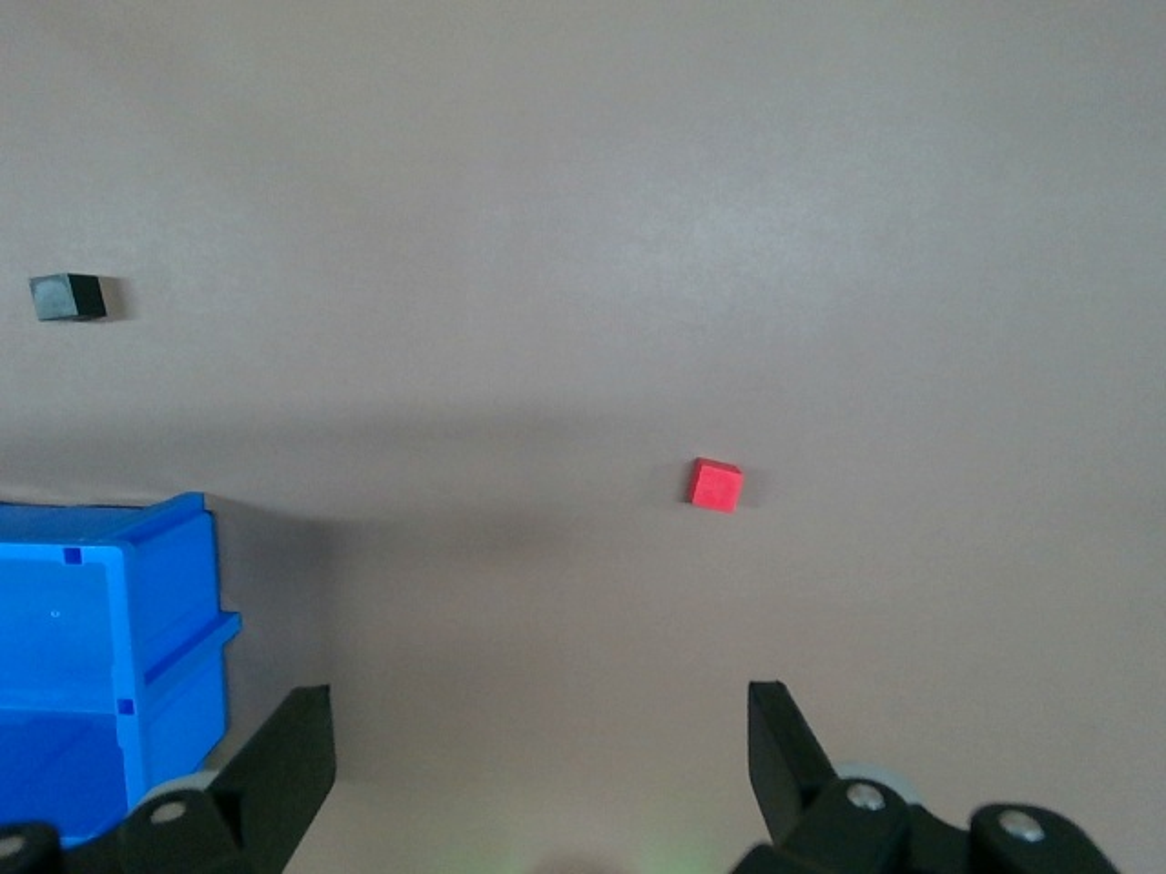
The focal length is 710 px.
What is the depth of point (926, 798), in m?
0.663
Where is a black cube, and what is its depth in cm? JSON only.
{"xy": [68, 295], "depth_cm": 57.7}
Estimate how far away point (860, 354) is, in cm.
59.0
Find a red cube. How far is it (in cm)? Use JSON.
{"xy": [716, 483], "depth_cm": 58.7}
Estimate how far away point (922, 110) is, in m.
0.552
